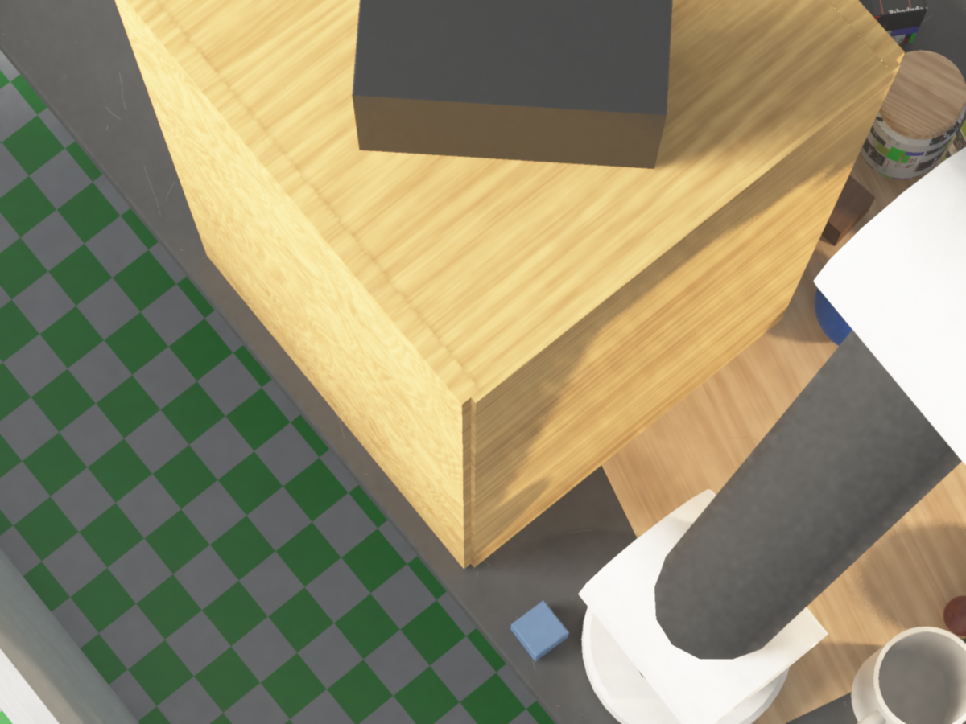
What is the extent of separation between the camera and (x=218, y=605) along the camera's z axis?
2.595 m

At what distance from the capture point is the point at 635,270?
1342 millimetres

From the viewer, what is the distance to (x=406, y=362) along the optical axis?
139.2 cm

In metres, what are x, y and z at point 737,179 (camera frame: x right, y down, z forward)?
(0.125, -0.089, 1.352)

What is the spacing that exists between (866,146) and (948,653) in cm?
35.4

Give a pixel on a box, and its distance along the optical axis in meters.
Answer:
(514,79), 1.272 meters

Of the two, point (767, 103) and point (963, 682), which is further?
point (963, 682)

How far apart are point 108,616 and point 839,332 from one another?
3.249 feet

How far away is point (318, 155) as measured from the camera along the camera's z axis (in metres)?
1.354

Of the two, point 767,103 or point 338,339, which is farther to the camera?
point 338,339

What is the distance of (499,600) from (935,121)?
1.407 feet

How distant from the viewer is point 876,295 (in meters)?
1.172

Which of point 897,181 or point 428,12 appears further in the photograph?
point 897,181

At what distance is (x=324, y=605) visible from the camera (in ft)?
8.514

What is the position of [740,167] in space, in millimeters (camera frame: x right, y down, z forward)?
(126, -95, 1354)

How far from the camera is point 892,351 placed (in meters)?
1.182

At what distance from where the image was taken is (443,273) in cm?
134.1

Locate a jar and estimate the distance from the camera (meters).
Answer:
(916,117), 1.816 meters

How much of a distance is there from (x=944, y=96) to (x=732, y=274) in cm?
33.2
